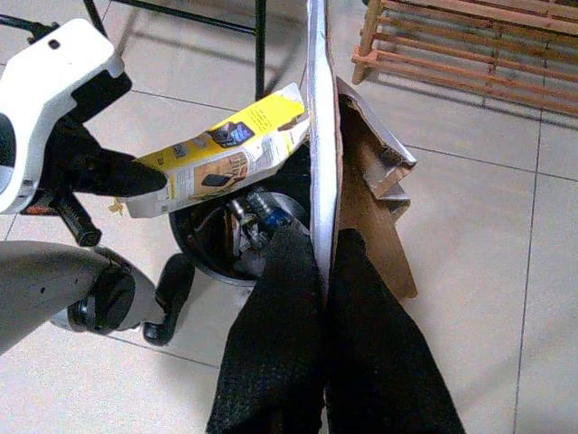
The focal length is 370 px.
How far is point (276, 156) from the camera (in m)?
0.353
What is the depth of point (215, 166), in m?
0.318
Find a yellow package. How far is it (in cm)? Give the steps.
Position in the image: (246, 148)
Edge pixels: (203, 133), (231, 191)
Size in pixels = sqrt((231 - 203)**2 + (191 - 133)**2) = 64 px
True size ~ 6.2 cm
Distance from the camera = focal length * true size / size in pixels = 370 * 6.2 / 64 = 35.8 cm
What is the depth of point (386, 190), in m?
0.137
